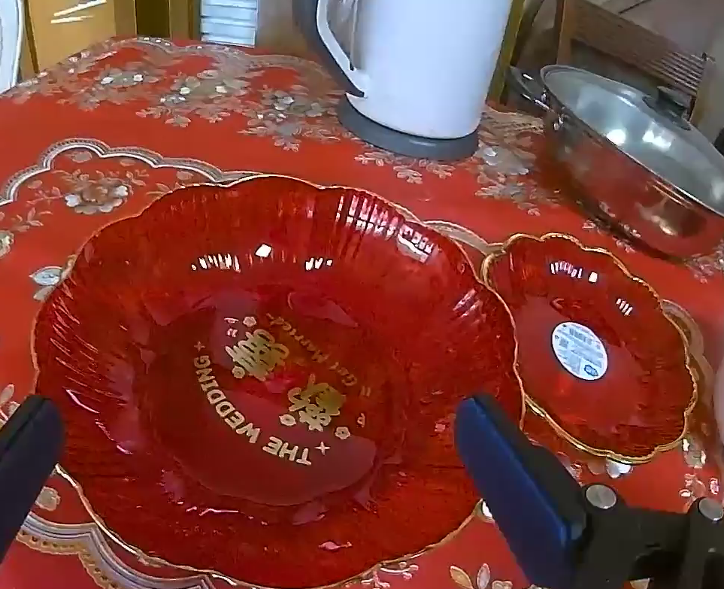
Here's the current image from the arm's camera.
Query: camera distance: point (98,48) less than point (88,195)?
Result: no
Query: Which has the larger depth value, point (391,83) or point (238,411)?
Result: point (391,83)
Query: What's the 3D distance point (442,558) to point (98,48)?
Result: 25.8 in
